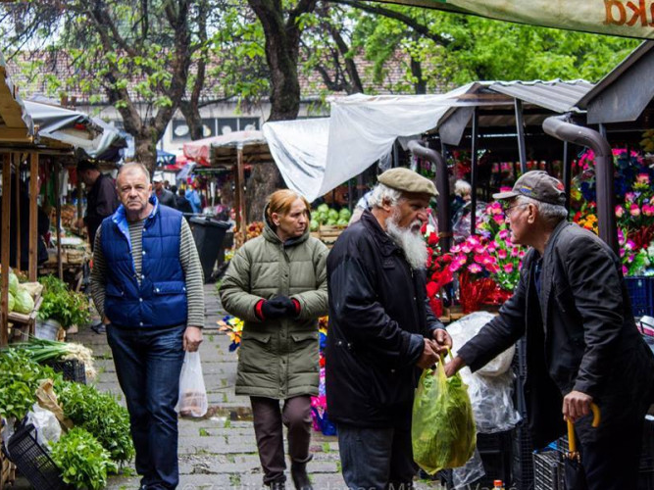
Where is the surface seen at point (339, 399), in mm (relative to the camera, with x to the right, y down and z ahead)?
(57, 695, 4578)

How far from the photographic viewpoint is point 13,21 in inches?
742

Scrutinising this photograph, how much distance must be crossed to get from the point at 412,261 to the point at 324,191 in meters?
6.79

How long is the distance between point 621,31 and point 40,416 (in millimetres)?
4335

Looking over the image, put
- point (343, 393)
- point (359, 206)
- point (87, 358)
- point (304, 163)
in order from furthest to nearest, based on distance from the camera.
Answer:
point (304, 163)
point (359, 206)
point (87, 358)
point (343, 393)

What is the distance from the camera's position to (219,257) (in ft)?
71.3

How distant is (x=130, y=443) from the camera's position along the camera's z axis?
681 centimetres

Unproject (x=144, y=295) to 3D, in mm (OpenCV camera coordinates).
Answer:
(-1030, 285, 5765)

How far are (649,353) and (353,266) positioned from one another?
4.33 feet

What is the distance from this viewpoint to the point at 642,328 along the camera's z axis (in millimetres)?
5695

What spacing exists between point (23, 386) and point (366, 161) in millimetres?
5373

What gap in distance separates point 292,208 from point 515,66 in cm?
1620

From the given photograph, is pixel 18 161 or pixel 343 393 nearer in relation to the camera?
pixel 343 393

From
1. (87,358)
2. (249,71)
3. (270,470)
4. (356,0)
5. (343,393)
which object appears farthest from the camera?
(249,71)

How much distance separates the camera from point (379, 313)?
4445mm

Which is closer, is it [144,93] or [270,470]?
[270,470]

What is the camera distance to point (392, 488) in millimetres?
4764

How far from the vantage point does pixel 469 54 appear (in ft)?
69.4

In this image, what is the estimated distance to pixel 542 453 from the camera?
529cm

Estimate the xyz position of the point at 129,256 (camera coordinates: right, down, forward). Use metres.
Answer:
(-1.12, 0.06, 5.81)

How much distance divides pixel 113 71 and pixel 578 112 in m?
17.4

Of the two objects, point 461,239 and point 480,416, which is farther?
point 461,239

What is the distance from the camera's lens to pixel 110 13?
76.6 feet
